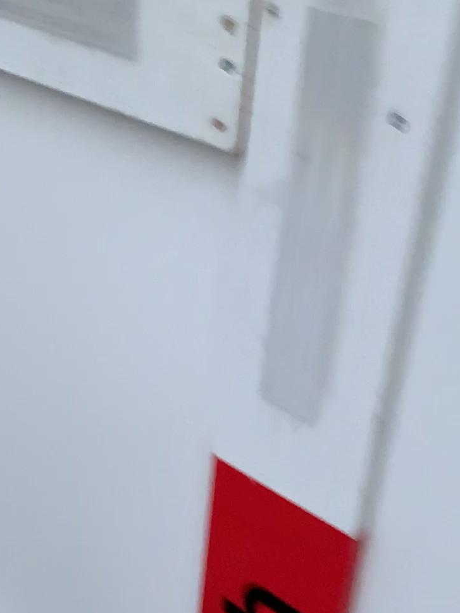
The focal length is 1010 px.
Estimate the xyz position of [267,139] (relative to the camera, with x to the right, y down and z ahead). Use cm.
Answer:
(3, -12, 72)

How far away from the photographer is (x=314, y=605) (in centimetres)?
85

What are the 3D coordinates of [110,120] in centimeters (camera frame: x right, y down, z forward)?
(-10, -16, 85)

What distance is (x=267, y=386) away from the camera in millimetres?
787

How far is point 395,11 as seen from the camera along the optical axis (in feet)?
2.06

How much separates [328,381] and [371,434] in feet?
0.16

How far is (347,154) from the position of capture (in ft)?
2.21

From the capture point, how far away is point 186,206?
821 mm

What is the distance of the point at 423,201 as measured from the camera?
66cm

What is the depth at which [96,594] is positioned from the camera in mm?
1133

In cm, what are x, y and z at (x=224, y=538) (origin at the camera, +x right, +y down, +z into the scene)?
(-1, 21, 90)

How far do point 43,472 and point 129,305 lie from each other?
0.98 ft

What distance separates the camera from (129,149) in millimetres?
850

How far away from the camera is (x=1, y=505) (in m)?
1.21
